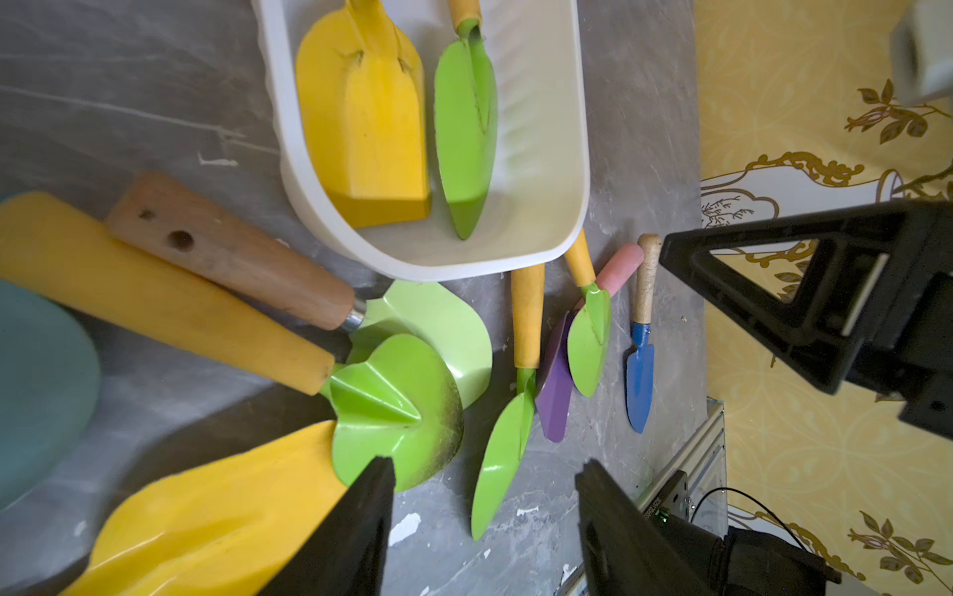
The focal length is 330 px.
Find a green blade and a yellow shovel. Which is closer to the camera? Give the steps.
Green blade: at (587, 344), depth ≈ 27.8 cm
Yellow shovel: at (359, 69), depth ≈ 14.4 cm
Comparison: 14.4 < 27.8
Closer to the camera: yellow shovel
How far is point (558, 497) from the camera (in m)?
0.285
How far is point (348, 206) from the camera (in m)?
0.159
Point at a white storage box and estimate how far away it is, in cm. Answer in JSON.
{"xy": [534, 212], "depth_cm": 21.5}
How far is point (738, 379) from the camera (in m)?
0.578
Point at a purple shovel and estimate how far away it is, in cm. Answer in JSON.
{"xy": [561, 394], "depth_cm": 27.2}
